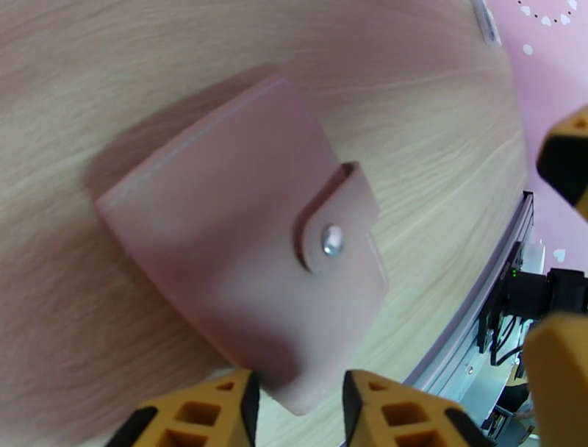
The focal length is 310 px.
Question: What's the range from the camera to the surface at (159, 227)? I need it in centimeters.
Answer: 7.2 cm

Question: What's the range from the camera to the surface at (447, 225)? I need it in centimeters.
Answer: 20.1 cm

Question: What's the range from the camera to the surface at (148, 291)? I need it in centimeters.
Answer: 8.4 cm

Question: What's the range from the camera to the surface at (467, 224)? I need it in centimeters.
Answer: 22.7 cm

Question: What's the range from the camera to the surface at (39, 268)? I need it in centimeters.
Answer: 6.1 cm

